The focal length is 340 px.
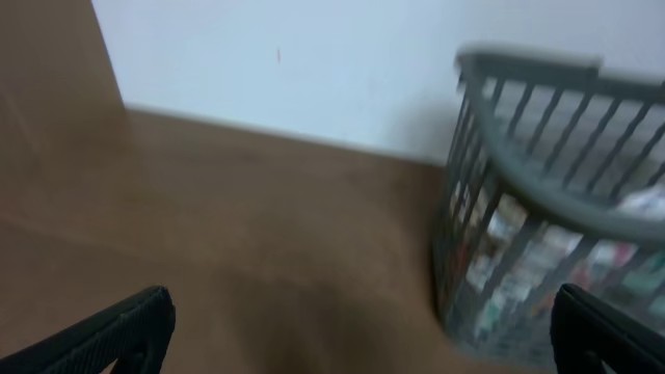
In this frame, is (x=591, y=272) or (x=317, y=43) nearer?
(x=591, y=272)

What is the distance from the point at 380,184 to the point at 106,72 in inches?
23.76

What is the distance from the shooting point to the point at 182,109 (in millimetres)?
733

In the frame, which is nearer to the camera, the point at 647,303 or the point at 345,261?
the point at 647,303

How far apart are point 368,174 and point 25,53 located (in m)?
0.594

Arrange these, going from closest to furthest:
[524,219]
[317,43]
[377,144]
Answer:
[524,219] < [317,43] < [377,144]

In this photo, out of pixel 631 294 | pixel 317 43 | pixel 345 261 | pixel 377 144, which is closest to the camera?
pixel 631 294

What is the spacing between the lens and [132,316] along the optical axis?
0.259 ft

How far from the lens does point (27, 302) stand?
0.394 meters

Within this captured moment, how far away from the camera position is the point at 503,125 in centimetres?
45.4

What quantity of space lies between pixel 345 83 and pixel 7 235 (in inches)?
22.35

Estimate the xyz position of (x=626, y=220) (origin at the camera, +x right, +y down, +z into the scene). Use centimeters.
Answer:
(18.1, 2.1, 20.7)

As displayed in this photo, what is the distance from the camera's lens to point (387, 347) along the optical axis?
401 mm

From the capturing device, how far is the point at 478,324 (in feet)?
1.138

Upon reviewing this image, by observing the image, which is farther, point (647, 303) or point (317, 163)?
point (317, 163)

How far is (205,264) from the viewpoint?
1.510ft

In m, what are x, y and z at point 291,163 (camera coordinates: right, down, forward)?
(-0.083, -0.046, 0.653)

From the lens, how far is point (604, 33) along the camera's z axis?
0.526 m

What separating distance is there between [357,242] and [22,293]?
43.1cm

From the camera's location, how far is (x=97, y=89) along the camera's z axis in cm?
67.0

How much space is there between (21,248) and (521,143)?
69.6 centimetres

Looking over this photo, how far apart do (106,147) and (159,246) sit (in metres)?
0.289

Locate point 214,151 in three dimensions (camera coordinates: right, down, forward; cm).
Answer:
(-23.4, -7.1, 65.8)
